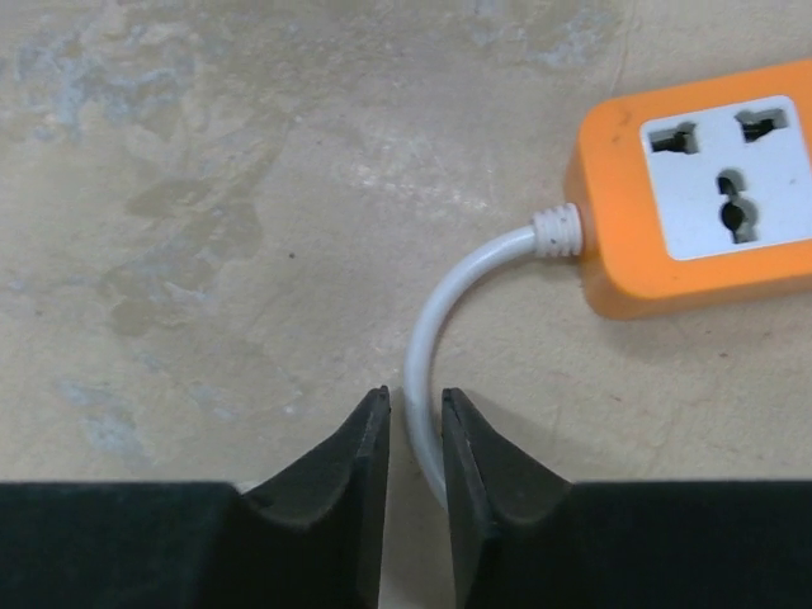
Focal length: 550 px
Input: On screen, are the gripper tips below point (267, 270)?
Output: Yes
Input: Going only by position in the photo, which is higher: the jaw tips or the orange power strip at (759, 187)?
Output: The orange power strip at (759, 187)
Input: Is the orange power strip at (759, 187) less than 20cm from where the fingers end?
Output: Yes
